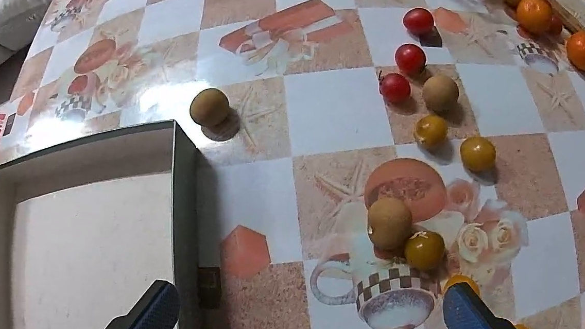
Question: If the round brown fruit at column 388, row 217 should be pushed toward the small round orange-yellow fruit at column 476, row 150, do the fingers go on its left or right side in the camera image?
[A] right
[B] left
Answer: B

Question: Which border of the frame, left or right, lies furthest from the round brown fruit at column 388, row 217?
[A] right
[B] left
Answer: B

